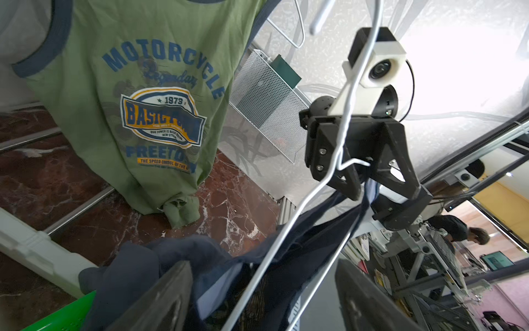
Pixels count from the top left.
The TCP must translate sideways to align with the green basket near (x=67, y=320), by 23.7 cm left.
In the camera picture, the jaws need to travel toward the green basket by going down.
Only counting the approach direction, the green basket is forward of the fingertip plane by 5.8 cm.
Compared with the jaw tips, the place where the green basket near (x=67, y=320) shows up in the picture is lower.
